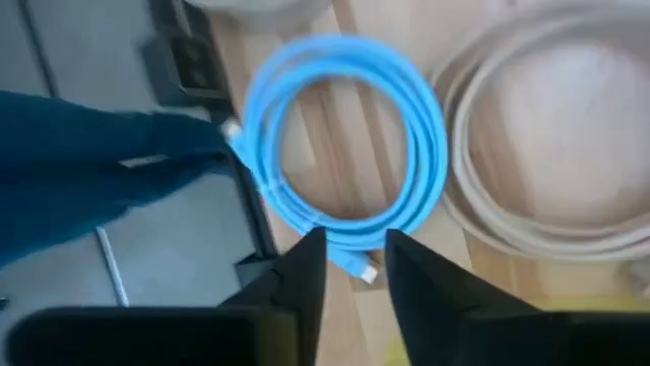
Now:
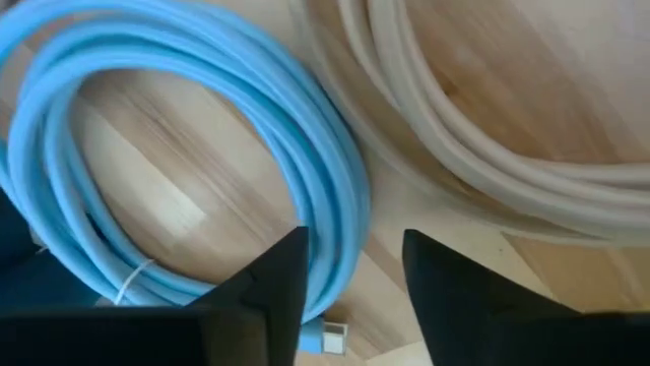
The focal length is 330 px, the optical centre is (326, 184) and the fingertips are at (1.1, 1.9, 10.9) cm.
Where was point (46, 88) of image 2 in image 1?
[294, 80]
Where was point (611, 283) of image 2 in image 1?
[502, 270]
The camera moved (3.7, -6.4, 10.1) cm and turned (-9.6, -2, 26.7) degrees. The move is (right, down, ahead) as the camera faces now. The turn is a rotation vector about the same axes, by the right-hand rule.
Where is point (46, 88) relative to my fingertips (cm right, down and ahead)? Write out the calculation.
Same point in image 1: (294, 80)
Lens distortion: small
With the camera's turn undone = (294, 80) rotated by (9.6, 2, -26.7) degrees = (245, 43)
Shift in x = 245 - 46 = 199 px
Pixels from centre = 245 - 326 = -81 px
Depth = (focal length * move right - pixels from centre * move ahead) / shift = (330 * 3.7 - (-81) * 10.1) / 199 = (1221 - (-818.1)) / 199 = 2039.1 / 199 = 10.2 cm
Right of the camera: about -8.8 cm
Down from the camera: about -3.0 cm
From the fingertips = (right, down, depth) - fingertips = (-8.8, -3.0, 10.2) - (1.1, 1.9, 10.9) = (-9.9, -4.9, -0.7) cm
Would closing now pinch that exact spot? no
